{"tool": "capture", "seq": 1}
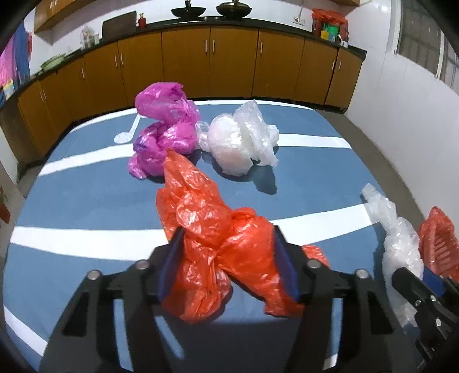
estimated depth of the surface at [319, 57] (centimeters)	108.8
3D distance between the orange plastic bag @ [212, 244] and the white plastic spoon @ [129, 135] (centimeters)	21.8
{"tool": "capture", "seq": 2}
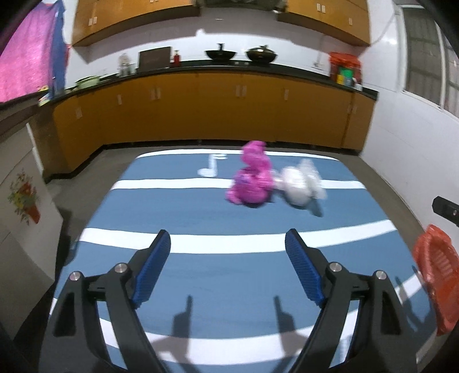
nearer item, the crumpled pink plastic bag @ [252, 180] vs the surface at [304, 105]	crumpled pink plastic bag @ [252, 180]
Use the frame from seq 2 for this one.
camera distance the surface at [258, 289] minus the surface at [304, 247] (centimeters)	7.1
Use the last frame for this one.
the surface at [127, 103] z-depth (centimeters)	131.2
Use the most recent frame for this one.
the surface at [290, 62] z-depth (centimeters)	156.0
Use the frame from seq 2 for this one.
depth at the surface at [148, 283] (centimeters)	6.9
